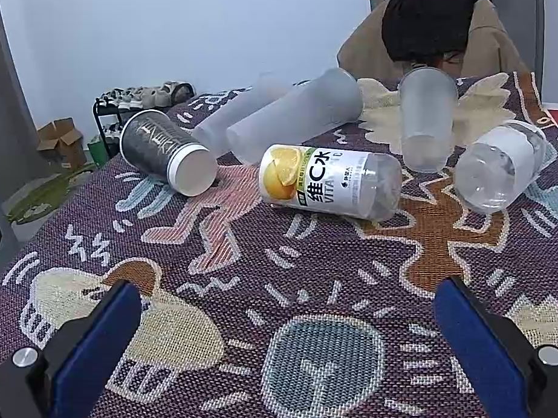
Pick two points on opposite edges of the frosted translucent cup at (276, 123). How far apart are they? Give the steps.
Physical size ≈ 19.7 cm
Opposite edges: (229, 145), (359, 87)
Apparent size = √((359 − 229)² + (145 − 87)²) = 142 px
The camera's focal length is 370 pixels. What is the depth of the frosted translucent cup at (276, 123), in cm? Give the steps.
Distance from the camera = focal length × physical size / apparent size = 370 × 19.7 / 142 = 51.3 cm
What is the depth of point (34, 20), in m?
1.991
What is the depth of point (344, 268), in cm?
29.7
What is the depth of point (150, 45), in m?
1.965
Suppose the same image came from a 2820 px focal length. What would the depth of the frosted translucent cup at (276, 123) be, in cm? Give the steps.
Distance from the camera = focal length × physical size / apparent size = 2820 × 19.7 / 142 = 391.2 cm
